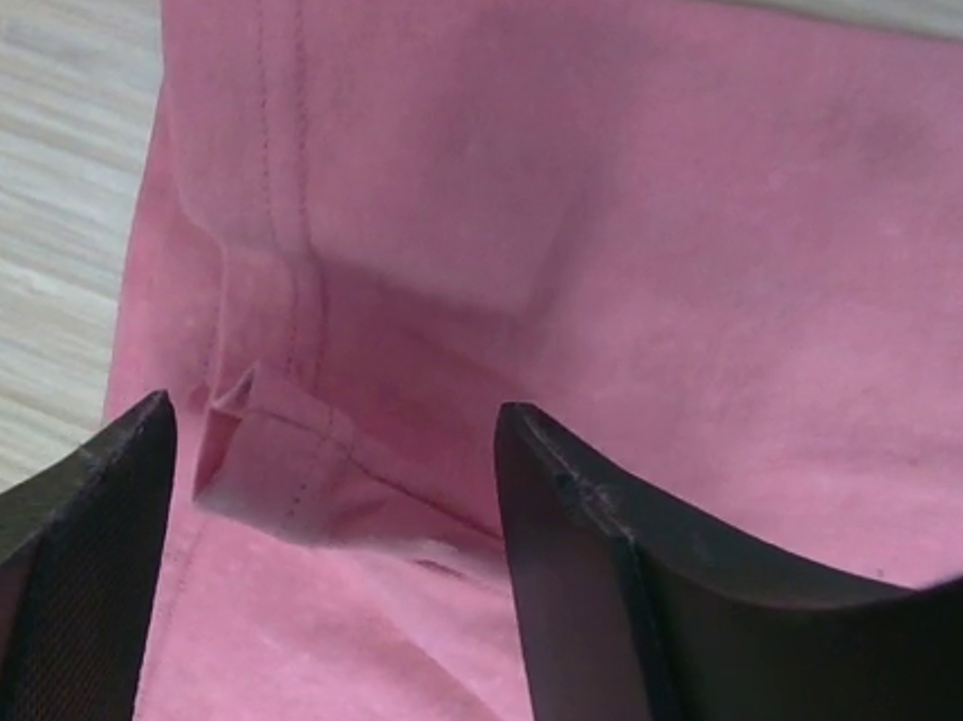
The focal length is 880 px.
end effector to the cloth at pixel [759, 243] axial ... 2.7cm
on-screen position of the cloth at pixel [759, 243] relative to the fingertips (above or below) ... Above
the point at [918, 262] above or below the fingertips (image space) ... Above
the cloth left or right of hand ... Right
